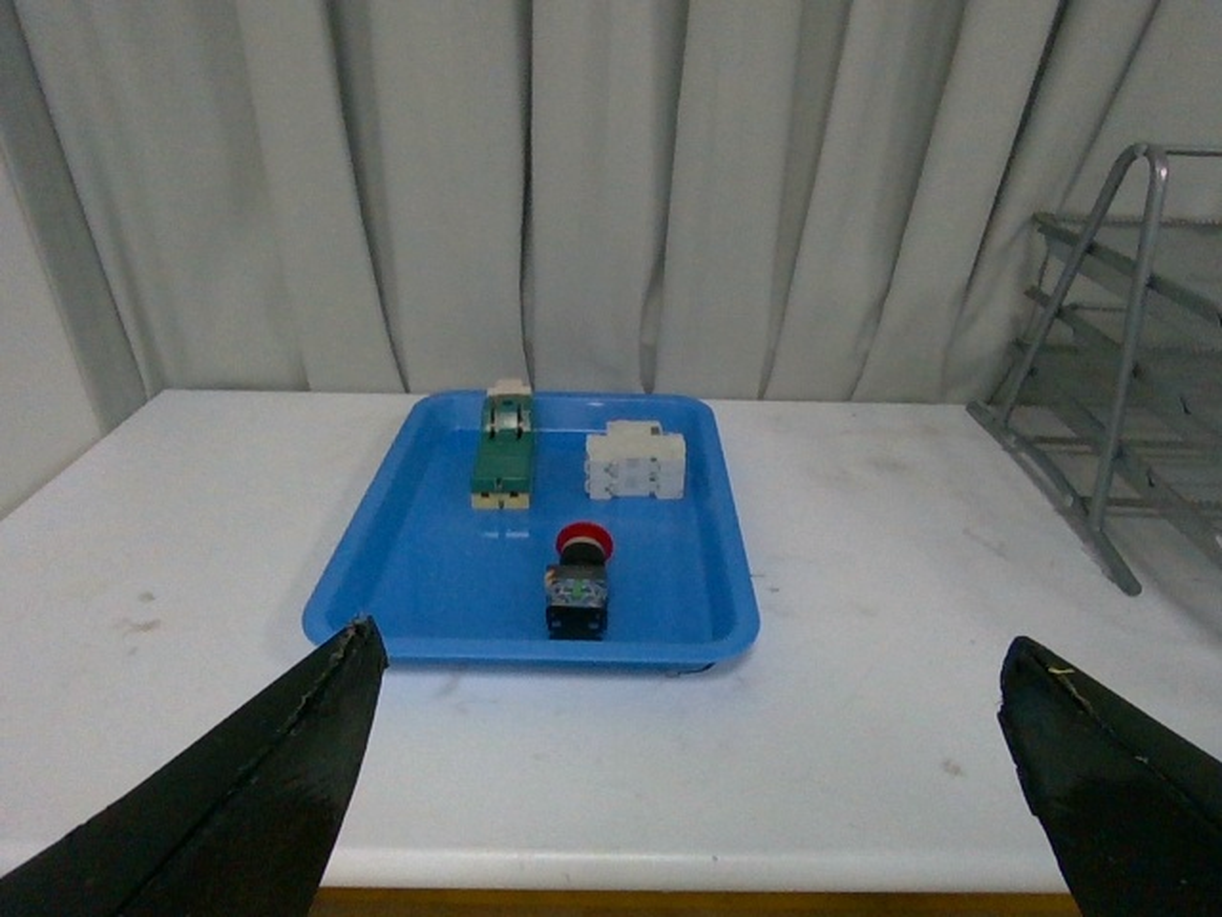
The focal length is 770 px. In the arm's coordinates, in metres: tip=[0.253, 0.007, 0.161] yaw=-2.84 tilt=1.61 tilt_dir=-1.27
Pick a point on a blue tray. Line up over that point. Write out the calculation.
Blue tray: at (384, 575)
Where the gripper would land: below the picture
Gap right in the picture ≈ -0.154 m
Gap up in the picture ≈ 0.339 m
Picture right, in the arm's axes = (cos(yaw), sin(yaw)) = (cos(-2.84), sin(-2.84)) = (-0.955, -0.297)
Picture up, in the arm's axes = (-sin(yaw), cos(yaw)) = (0.297, -0.955)
Move = gap right × picture right + gap up × picture up = -0.154 × (-0.955, -0.297) + 0.339 × (0.297, -0.955) = (0.248, -0.278) m
New position = tip + move = (0.253, 0.007) + (0.248, -0.278) = (0.501, -0.271) m
Length of the move = √(0.248² + (-0.278)²) = 0.373 m
Lined up to begin with (within 0.02 m)? 0.373 ≥ 0.02, so no
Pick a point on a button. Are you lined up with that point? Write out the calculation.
Button: at (577, 583)
Where the gripper would land: below the picture
Gap right in the picture ≈ -0.023 m
Gap up in the picture ≈ 0.298 m
Picture right, in the arm's axes = (cos(yaw), sin(yaw)) = (cos(-2.84), sin(-2.84)) = (-0.955, -0.297)
Picture up, in the arm's axes = (-sin(yaw), cos(yaw)) = (0.297, -0.955)
Move = gap right × picture right + gap up × picture up = -0.023 × (-0.955, -0.297) + 0.298 × (0.297, -0.955) = (0.110, -0.278) m
New position = tip + move = (0.253, 0.007) + (0.110, -0.278) = (0.363, -0.271) m
Length of the move = √(0.110² + (-0.278)²) = 0.299 m
Lined up (within 0.02 m)? 0.299 ≥ 0.02, so no
